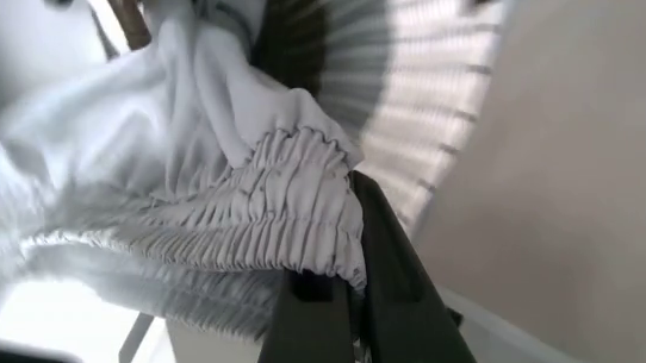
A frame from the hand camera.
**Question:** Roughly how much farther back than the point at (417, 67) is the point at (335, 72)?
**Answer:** by 13.4cm

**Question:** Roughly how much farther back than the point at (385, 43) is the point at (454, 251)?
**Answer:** by 45.2cm

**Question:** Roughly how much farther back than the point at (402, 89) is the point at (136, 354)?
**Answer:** by 17.3cm

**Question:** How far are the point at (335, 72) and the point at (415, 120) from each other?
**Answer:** Around 18.9cm.

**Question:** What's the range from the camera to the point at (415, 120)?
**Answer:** I'd say 42.2cm.

